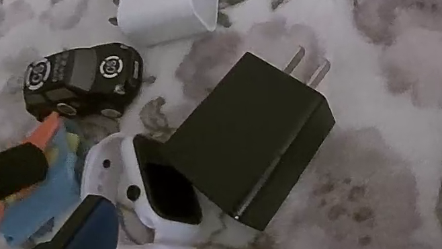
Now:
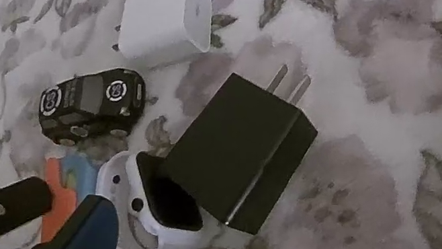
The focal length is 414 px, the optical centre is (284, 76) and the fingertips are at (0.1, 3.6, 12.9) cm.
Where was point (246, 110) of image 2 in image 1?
[263, 92]
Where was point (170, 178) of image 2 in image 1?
[172, 165]
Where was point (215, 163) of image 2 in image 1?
[223, 151]
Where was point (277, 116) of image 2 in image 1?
[297, 100]
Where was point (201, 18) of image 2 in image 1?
out of view
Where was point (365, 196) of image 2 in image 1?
[384, 193]
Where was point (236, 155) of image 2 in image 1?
[249, 142]
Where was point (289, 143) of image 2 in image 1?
[307, 132]
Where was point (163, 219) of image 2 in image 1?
[161, 210]
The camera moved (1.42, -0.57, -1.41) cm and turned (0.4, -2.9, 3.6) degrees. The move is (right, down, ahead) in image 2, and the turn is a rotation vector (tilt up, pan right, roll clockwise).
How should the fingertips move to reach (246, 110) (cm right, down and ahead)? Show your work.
Same point in image 1: (263, 92)
Lens distortion: small
Corrected for the turn = (263, 92) rotated by (-0.4, 2.9, -3.6) degrees = (285, 96)
Disparity in x = 285 - 246 = 39 px
Pixels from centre = 285 - 284 = 1 px
Depth = (focal length * move right - pixels from centre * move ahead) / disparity = (414 * 1.42 - 1 * (-1.41)) / 39 = (587.88 - (-1.41)) / 39 = 589.29 / 39 = 15.1 cm
Right of the camera = (x - centre x) * depth / focal length = (246 - 284) * 15.1 / 414 = -1.4 cm
Down from the camera = (y - centre y) * depth / focal length = (110 - 76) * 15.1 / 414 = 1.2 cm
Offset = (right, down, depth) - fingertips = (-1.4, 1.2, 15.1) - (0.1, 3.6, 12.9) = (-1.5, -2.4, 2.2) cm
Between the fingers? no
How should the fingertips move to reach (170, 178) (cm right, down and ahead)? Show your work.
Same point in image 1: (172, 165)
Lens distortion: small
Corrected for the turn = (172, 165) rotated by (-0.4, 2.9, -3.6) degrees = (200, 173)
Disparity in x = 200 - 170 = 30 px
Pixels from centre = 200 - 284 = -84 px
Depth = (focal length * move right - pixels from centre * move ahead) / disparity = (414 * 1.42 - (-84) * (-1.41)) / 30 = (587.88 - 118.44) / 30 = 469.44 / 30 = 15.6 cm
Right of the camera: about -4.5 cm
Down from the camera: about 4.0 cm
Offset = (right, down, depth) - fingertips = (-4.5, 4.0, 15.6) - (0.1, 3.6, 12.9) = (-4.6, 0.4, 2.7) cm
Between the fingers? no
